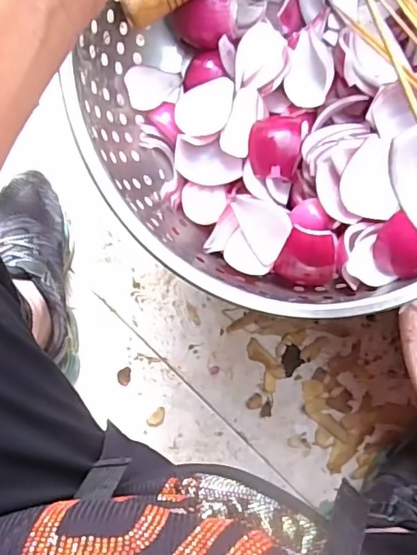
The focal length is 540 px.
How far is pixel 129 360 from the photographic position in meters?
0.678

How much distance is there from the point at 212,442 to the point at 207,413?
3.7 centimetres

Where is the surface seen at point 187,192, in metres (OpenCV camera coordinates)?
(-0.017, -0.065, 0.424)

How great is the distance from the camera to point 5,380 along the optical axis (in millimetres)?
300

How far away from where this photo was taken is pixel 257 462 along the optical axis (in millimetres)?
671

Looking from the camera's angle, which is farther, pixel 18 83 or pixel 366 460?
pixel 366 460

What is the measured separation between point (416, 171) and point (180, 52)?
26.5 cm

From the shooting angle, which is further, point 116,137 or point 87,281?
point 87,281

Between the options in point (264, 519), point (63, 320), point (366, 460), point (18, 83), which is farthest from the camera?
point (366, 460)

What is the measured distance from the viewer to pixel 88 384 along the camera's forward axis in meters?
0.675

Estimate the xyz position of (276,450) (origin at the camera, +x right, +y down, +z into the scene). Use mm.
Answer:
(86, 222, 671)

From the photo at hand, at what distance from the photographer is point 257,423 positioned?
67.3 cm

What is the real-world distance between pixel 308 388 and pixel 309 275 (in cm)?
32.9

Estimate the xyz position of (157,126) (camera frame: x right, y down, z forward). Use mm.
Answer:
(-39, -115, 424)

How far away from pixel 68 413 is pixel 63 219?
0.363m

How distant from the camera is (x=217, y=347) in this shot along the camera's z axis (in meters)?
0.681

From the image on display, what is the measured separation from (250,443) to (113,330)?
22.6 centimetres

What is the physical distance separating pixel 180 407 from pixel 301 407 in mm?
154

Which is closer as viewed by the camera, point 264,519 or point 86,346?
point 264,519

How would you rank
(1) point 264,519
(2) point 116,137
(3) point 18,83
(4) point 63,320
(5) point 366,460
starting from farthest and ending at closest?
(5) point 366,460, (4) point 63,320, (2) point 116,137, (1) point 264,519, (3) point 18,83

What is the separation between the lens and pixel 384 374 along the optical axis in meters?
0.681

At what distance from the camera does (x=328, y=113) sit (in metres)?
0.425

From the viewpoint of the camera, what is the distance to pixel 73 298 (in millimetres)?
689
